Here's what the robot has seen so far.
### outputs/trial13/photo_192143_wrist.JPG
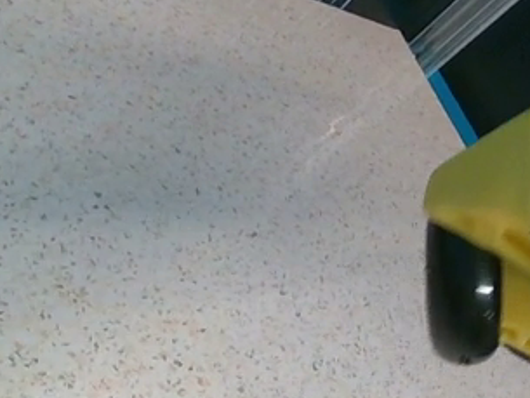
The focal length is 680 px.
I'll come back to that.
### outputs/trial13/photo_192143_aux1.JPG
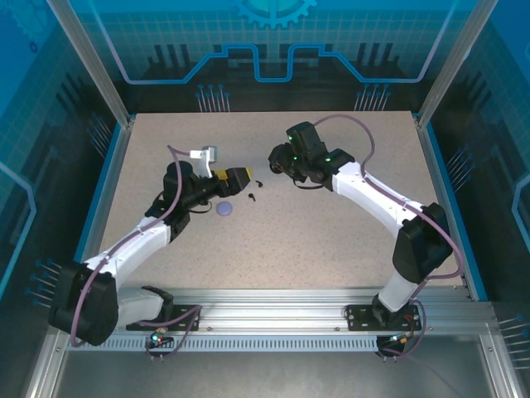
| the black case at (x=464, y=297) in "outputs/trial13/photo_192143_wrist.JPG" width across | 1.9 centimeters |
